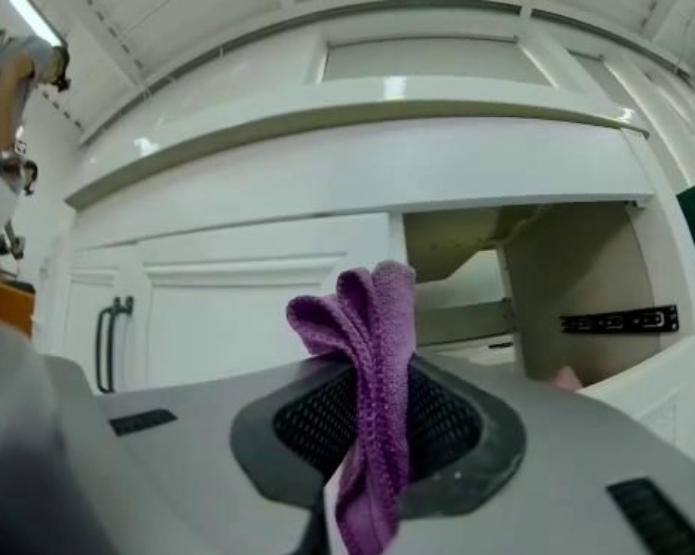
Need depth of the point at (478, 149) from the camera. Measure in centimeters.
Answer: 15.0cm.
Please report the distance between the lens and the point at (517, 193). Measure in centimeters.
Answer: 13.6cm.
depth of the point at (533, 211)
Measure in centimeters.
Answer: 32.9cm.
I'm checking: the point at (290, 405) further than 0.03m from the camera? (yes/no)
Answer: Yes.
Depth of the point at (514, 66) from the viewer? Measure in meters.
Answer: 0.878m.
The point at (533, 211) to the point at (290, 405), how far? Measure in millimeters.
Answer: 483mm.
